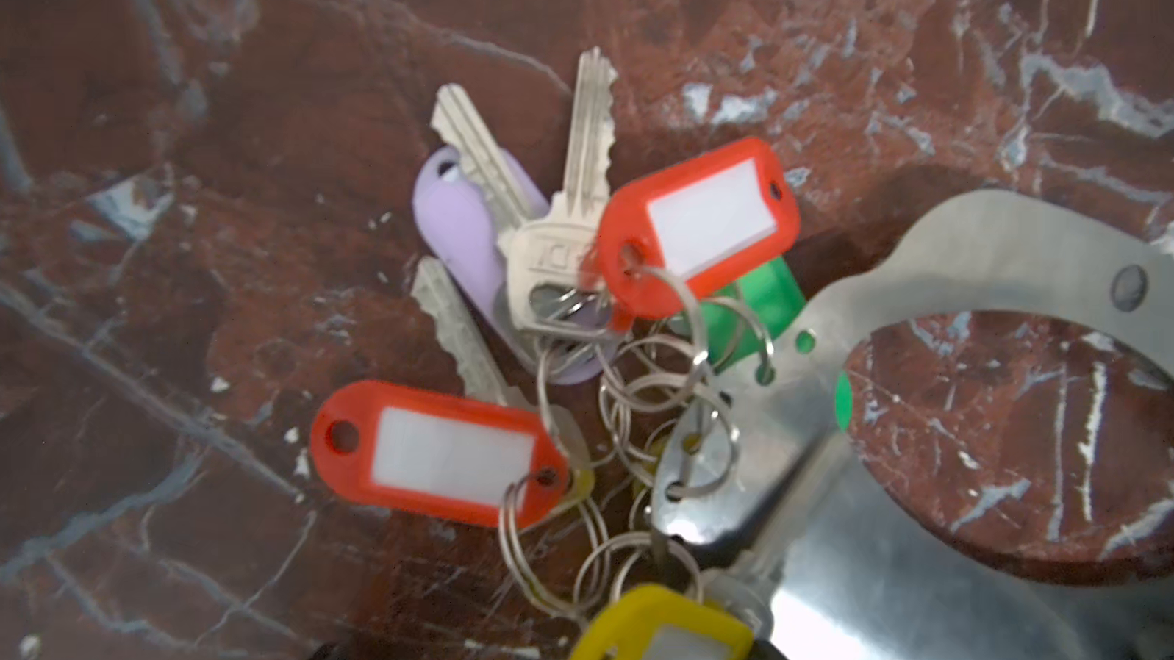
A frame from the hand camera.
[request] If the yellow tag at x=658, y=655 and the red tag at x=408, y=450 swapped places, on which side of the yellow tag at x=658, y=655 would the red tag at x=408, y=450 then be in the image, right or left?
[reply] Right.
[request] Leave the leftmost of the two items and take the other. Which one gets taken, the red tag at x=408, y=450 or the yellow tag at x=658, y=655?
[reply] The yellow tag.
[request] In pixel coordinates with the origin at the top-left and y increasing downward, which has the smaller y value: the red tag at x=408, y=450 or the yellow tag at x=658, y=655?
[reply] The red tag.
